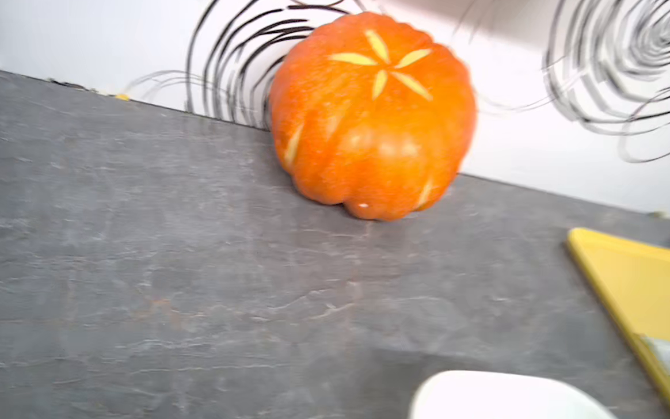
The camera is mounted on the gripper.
The camera's distance to the spot at <457, 123> comes out to 0.404 m.
Along the camera's viewing axis, the spot at <579, 202> is 0.668 m out.
Comparing the spot at <638, 388> and the spot at <368, 412>, the smaller distance from the camera belongs to the spot at <368, 412>.
